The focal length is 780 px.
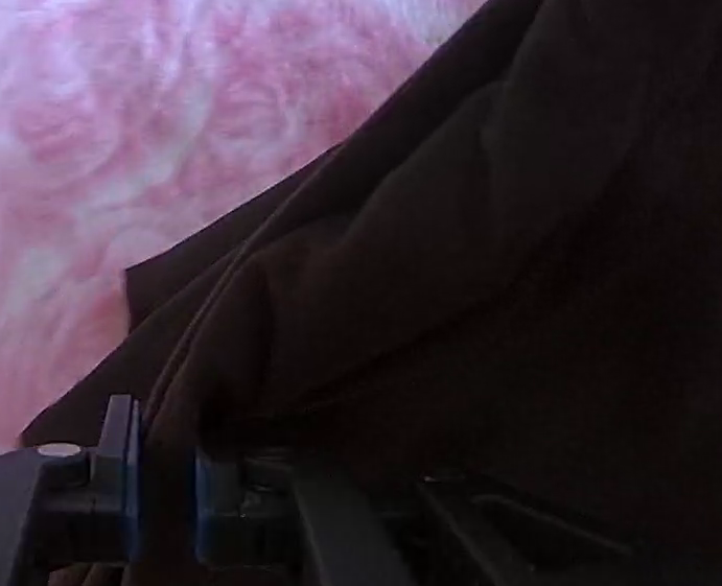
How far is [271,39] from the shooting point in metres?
0.268

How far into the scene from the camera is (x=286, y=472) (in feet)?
0.347

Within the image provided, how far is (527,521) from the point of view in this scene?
91mm

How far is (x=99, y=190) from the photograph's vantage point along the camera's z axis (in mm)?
276

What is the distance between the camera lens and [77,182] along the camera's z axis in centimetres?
28.0

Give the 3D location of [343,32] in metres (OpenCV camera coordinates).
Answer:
(-0.004, -0.091, 0.262)

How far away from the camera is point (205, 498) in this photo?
0.347ft

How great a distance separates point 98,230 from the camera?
0.273 metres

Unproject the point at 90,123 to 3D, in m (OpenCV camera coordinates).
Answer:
(-0.104, -0.066, 0.282)

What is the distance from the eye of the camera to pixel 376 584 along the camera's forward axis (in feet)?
0.247

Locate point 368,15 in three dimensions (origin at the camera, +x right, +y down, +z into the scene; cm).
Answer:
(0.5, -9.7, 26.0)

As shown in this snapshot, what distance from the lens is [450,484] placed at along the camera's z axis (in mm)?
101
